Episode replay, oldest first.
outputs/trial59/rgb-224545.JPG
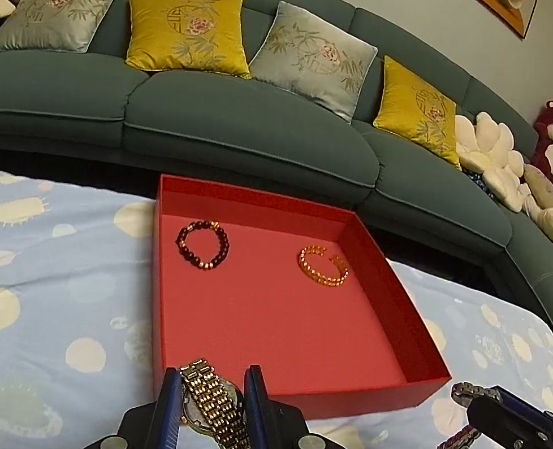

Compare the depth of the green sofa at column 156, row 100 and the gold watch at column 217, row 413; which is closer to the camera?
The gold watch
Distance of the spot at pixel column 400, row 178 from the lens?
100.0 centimeters
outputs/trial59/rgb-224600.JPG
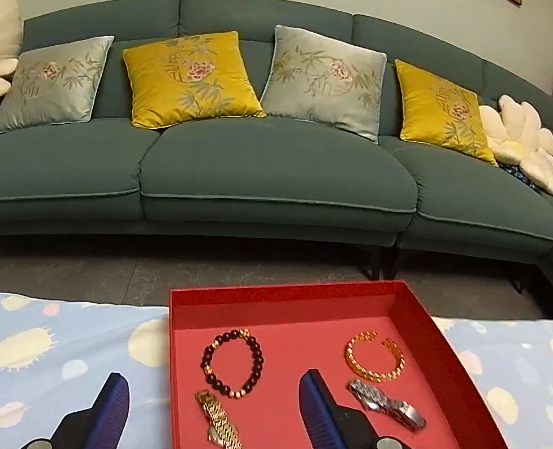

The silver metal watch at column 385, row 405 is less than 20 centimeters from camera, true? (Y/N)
N
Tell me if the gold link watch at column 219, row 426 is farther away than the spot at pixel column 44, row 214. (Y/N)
N
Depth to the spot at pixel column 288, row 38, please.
117.0 centimeters
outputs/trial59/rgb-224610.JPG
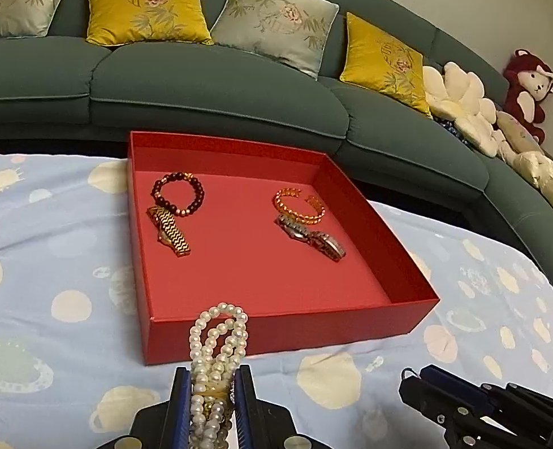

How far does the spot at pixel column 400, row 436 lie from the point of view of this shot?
21.3 centimeters
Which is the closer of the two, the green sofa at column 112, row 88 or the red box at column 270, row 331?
The red box
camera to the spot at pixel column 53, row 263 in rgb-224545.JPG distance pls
25.3 centimeters
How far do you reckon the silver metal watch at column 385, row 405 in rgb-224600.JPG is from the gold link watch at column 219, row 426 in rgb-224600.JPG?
13.9 centimeters
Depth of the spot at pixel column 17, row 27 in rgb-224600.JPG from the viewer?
106.8 centimeters
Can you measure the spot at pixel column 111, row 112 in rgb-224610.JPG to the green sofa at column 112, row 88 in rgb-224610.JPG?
6.4 centimeters
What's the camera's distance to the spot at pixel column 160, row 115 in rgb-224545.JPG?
80.0 centimeters
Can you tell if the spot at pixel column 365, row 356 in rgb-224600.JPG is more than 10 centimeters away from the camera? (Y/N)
Y
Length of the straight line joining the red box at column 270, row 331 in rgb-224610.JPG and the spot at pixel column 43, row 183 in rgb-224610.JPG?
26.5 centimeters
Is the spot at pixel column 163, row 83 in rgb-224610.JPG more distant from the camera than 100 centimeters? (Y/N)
N
